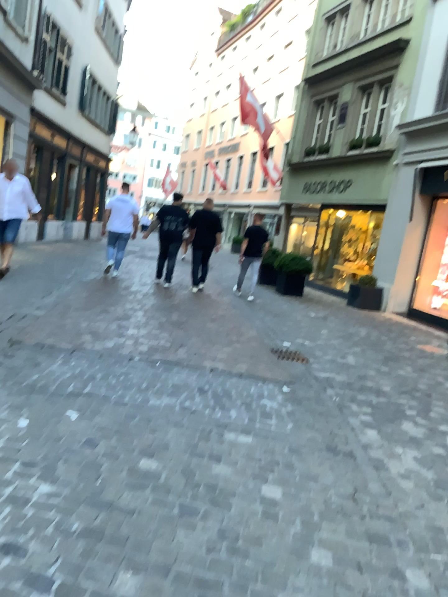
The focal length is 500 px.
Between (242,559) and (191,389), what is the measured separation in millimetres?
1987

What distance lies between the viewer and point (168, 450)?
2.77m

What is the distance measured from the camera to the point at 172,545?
6.41 ft

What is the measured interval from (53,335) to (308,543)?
11.2 ft

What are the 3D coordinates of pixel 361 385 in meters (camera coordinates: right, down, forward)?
(1.39, 0.93, 4.98)

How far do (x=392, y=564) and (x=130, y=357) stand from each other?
9.68ft

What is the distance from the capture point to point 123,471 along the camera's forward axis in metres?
2.45

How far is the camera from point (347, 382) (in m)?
4.99

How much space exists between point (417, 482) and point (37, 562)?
7.23ft

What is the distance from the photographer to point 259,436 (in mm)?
3221

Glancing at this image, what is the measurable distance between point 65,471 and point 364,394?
312 centimetres

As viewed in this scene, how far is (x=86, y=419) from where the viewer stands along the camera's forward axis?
9.81ft

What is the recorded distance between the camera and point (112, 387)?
3.65 meters

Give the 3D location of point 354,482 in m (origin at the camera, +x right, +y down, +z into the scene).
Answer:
(0.75, 1.08, 2.83)

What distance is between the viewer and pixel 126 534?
6.48 ft

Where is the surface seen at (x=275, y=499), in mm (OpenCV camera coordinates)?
(259, 1027, 2467)

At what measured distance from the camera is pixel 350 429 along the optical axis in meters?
3.71
